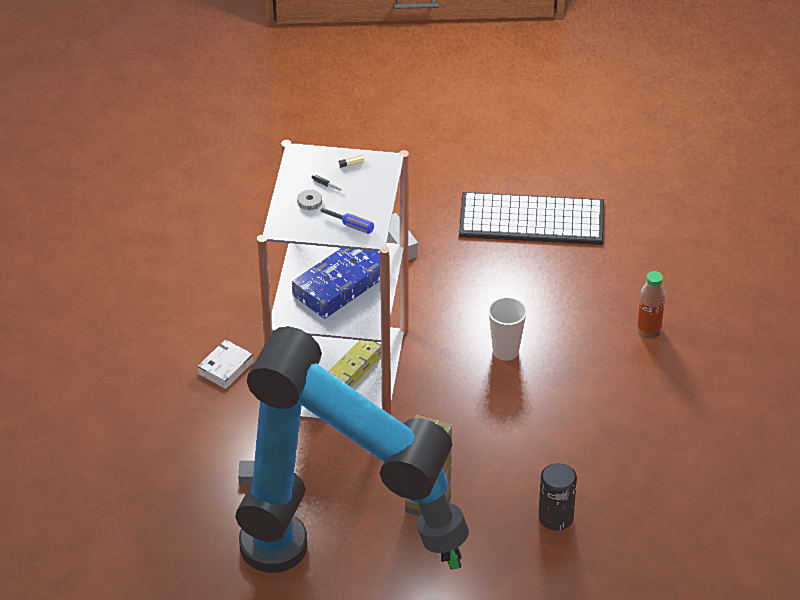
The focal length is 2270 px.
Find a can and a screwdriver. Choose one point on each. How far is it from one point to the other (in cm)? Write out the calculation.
Can: pixel (557, 496), depth ≈ 412.8 cm
Screwdriver: pixel (352, 221), depth ≈ 406.4 cm
Difference across the image ≈ 62.2 cm
Depth difference = 412.8 − 406.4 = 6.4 cm
Total distance = √(difference across the image² + depth difference²) = √(62.2² + 6.4²) = 62.5 cm
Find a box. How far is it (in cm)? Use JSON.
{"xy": [225, 364], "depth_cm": 446.6}
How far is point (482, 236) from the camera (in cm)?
474.5
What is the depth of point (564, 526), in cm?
419.4
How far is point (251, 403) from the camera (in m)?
4.43
